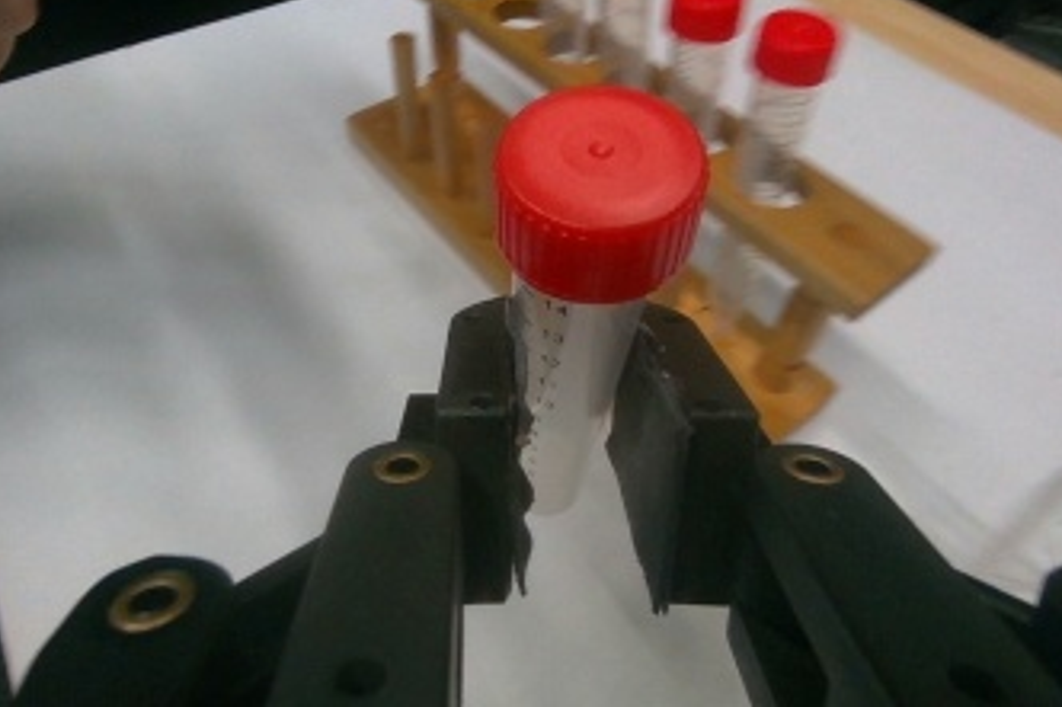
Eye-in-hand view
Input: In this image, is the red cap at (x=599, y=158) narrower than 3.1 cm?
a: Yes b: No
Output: a
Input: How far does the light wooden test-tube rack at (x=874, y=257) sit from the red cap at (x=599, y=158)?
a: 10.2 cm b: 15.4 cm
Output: b
